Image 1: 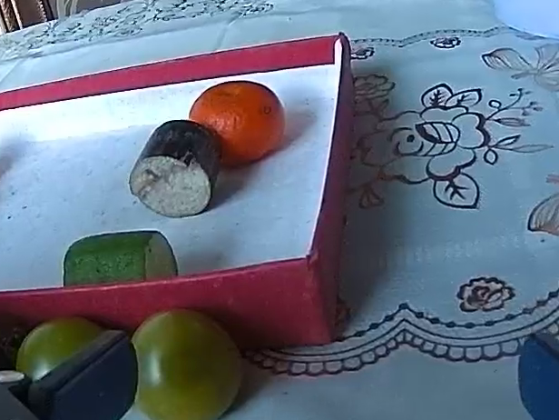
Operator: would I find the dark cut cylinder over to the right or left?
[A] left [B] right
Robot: A
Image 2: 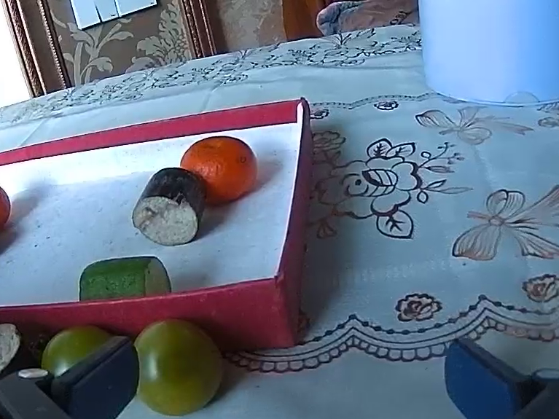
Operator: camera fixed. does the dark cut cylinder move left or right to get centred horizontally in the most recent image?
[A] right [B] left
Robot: A
